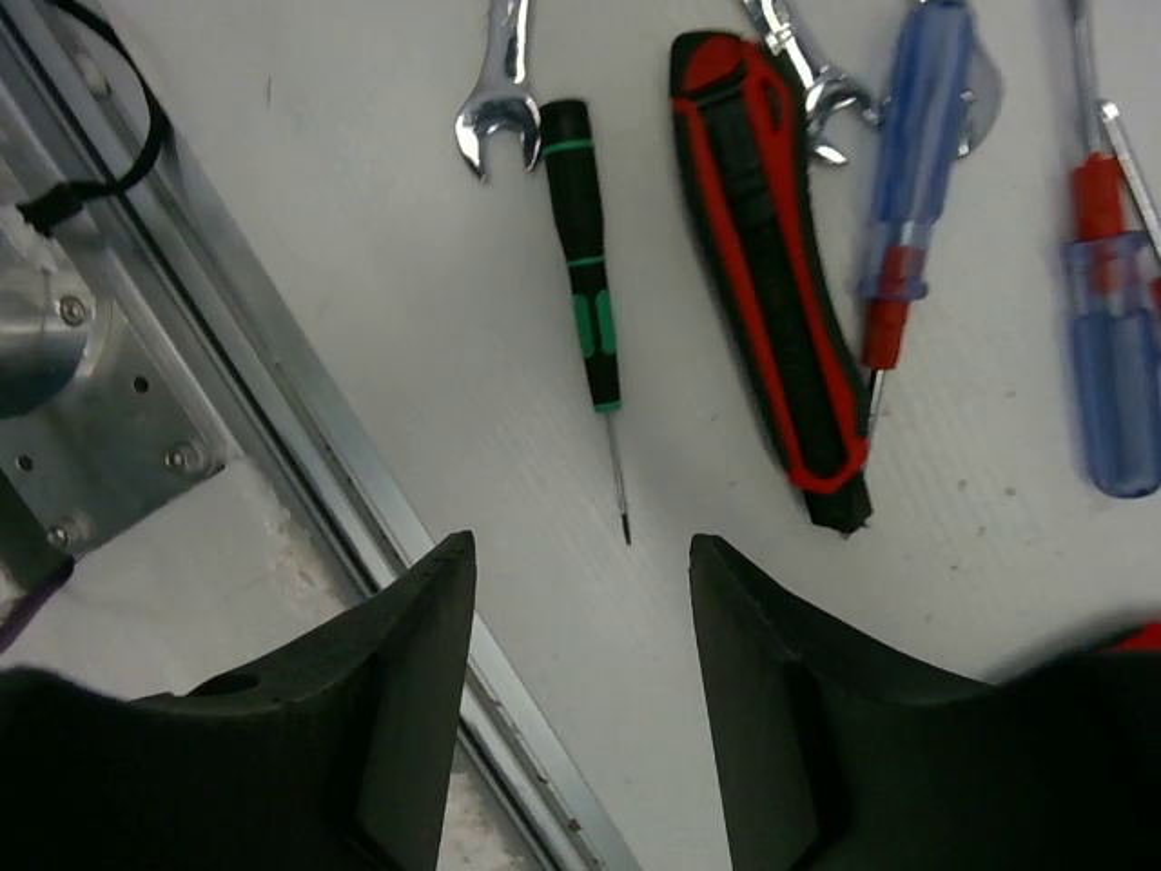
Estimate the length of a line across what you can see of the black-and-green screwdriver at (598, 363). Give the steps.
Actual size ~ 14.7 cm
Edges: (561, 100), (624, 540)
Size in pixels = sqrt((624 - 561)**2 + (540 - 100)**2) = 444 px
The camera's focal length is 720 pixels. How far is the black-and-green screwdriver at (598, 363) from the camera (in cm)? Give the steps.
Distance from the camera = focal length * actual size / size in pixels = 720 * 14.7 / 444 = 23.8 cm
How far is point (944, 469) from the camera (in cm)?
23.9
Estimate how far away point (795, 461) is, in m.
0.230
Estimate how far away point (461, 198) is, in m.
0.238
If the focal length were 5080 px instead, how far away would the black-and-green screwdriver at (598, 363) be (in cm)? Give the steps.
Distance from the camera = focal length * actual size / size in pixels = 5080 * 14.7 / 444 = 168.2 cm
